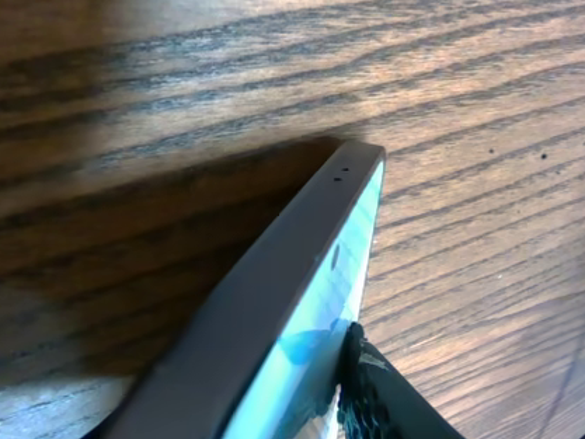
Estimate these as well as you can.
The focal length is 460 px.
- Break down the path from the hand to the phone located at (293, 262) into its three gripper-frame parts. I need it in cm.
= 0.3 right, then 3.5 up, then 1.5 back
